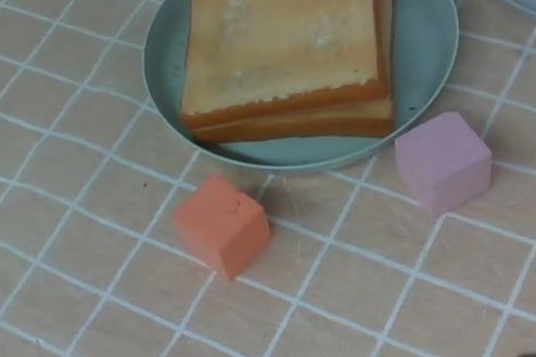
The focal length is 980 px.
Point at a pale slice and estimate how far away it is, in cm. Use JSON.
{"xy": [283, 55], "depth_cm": 54.8}
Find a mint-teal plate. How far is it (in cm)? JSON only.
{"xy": [429, 28], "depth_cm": 58.3}
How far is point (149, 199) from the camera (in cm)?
56.9
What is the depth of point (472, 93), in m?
0.562
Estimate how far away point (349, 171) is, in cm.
55.1
